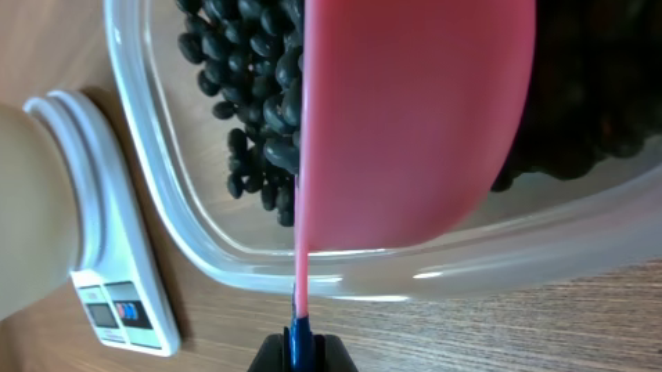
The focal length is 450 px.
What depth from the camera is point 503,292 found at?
153mm

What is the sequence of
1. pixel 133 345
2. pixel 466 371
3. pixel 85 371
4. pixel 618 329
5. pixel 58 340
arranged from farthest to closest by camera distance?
pixel 58 340 → pixel 85 371 → pixel 133 345 → pixel 466 371 → pixel 618 329

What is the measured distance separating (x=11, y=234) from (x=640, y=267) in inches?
12.12

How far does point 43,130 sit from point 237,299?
0.597 feet

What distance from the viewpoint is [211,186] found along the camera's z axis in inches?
10.14

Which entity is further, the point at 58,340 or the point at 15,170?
the point at 58,340

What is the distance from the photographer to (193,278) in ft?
0.968

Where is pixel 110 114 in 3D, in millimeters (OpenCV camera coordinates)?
(-167, -54, 330)

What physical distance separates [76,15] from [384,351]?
0.329 meters

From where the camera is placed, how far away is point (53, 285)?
0.308 meters

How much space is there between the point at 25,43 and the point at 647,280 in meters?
0.523

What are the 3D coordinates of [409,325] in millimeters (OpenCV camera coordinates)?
(31, 57, 182)

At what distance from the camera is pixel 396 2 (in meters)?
0.066

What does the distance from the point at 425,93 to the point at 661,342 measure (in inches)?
4.30

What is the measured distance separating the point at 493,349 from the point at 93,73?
33.0 cm

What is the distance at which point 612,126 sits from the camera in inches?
3.17

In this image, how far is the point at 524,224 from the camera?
0.141 meters

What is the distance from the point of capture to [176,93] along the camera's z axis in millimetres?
262

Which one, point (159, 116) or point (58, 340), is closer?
point (159, 116)

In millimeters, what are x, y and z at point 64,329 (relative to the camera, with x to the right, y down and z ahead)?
(-352, 190, 566)

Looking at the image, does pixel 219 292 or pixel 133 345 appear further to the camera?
pixel 133 345

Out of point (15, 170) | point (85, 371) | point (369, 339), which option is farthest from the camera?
point (85, 371)

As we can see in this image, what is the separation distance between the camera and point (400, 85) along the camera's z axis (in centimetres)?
7.0
